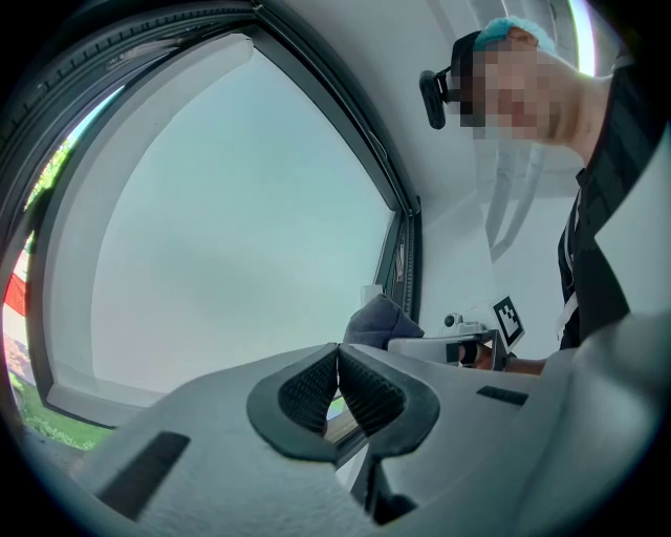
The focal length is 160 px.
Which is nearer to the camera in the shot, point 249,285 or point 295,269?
point 249,285

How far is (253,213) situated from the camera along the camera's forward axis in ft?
0.877

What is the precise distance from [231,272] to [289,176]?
232mm

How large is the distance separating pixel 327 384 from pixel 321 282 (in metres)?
0.338

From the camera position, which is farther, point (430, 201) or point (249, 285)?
point (430, 201)

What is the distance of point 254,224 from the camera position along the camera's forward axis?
0.272 metres

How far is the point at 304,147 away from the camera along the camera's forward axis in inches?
12.80

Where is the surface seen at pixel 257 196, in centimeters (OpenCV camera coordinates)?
(-14.8, -13.2, 26.8)

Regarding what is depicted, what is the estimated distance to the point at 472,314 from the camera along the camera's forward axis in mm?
407

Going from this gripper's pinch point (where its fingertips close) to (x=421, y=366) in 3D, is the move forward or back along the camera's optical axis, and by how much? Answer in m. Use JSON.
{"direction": "back", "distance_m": 0.042}

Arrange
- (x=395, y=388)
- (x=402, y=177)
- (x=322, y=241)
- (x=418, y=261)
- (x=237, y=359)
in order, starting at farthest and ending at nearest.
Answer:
(x=418, y=261) → (x=402, y=177) → (x=322, y=241) → (x=237, y=359) → (x=395, y=388)

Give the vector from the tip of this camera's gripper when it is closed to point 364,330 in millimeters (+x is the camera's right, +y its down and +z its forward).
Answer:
(21, 13, 45)

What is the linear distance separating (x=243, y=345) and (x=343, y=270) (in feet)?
1.097

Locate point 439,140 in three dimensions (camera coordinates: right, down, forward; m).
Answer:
(0.359, -0.437, 0.400)

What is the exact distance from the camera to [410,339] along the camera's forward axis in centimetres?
14.1

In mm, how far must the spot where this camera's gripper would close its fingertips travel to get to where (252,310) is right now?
246

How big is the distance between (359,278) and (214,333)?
446 mm

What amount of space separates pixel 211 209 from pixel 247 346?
26.5 centimetres

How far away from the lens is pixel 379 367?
0.234ft

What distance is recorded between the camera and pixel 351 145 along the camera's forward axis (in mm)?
422

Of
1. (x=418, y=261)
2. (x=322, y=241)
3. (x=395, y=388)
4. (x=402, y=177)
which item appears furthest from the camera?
(x=418, y=261)

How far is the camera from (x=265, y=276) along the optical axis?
0.301m

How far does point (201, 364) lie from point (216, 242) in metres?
0.220

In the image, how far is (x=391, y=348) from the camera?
142 mm

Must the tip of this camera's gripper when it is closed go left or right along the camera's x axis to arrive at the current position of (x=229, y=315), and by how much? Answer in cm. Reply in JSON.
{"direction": "left", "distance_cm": 20.1}

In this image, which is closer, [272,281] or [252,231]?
[252,231]

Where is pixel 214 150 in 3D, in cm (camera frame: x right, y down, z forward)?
(-20.3, -19.5, 19.0)
